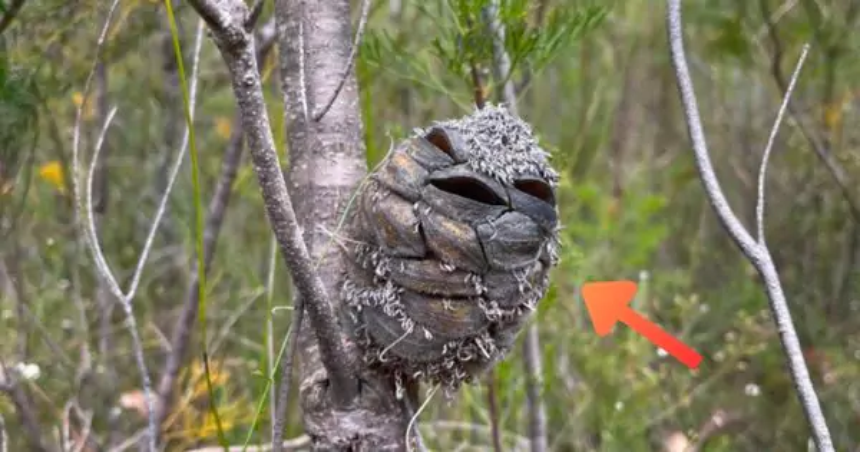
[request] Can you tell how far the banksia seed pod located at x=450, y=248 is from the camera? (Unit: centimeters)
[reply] Around 44.8 cm
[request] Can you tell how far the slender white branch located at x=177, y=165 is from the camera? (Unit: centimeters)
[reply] Around 54.2 cm
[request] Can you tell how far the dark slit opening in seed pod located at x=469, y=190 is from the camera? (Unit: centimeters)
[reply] Around 45.4 cm
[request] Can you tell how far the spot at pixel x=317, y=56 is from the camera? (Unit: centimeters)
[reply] Around 51.5 cm
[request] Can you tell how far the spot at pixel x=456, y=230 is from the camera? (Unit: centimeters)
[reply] Around 44.7 cm
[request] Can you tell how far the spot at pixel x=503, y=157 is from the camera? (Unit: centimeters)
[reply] Around 44.9 cm
